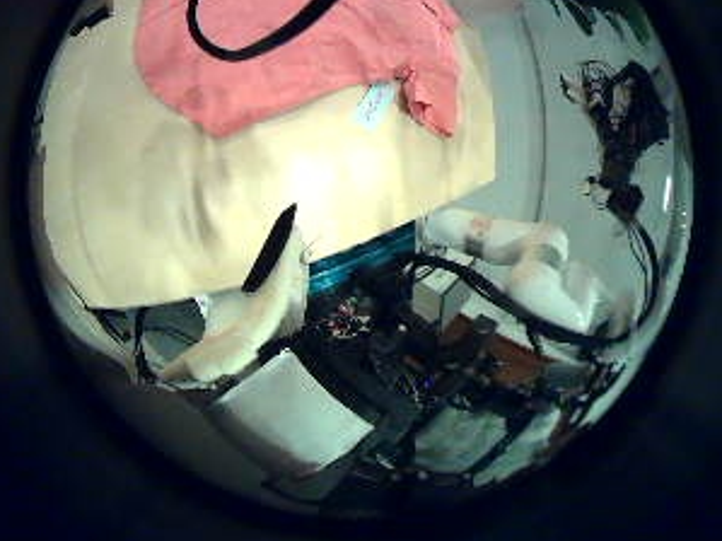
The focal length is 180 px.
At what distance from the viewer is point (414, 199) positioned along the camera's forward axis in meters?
0.322

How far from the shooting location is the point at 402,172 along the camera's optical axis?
0.905ft

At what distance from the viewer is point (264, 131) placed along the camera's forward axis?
0.144 metres

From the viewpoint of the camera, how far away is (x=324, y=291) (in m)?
0.385

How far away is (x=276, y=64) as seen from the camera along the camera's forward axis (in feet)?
0.290

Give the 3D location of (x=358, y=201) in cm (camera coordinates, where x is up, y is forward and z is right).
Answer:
(10.0, 26.0, -0.4)

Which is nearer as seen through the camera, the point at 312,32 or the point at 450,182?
the point at 312,32

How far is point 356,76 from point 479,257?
398 millimetres

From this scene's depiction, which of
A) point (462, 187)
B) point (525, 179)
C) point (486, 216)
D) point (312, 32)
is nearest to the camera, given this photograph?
point (312, 32)

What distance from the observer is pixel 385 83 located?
6.72 inches

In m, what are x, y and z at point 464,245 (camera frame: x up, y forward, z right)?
(0.037, 0.358, 0.215)

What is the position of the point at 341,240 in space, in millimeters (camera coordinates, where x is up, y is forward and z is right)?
(44, 280, -29)

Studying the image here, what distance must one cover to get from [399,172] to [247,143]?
9.36 inches

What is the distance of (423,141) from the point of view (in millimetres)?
267

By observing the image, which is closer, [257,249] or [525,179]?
[257,249]

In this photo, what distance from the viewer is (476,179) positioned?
1.449ft

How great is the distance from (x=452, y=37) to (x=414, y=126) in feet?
1.071

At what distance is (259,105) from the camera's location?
4.45 inches

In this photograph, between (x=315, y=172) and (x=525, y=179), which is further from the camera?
(x=525, y=179)

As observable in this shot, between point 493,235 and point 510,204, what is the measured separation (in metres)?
0.910

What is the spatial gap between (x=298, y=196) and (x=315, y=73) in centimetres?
15.3

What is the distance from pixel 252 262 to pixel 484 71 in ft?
2.602

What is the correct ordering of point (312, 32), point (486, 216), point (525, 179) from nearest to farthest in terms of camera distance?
point (312, 32)
point (486, 216)
point (525, 179)
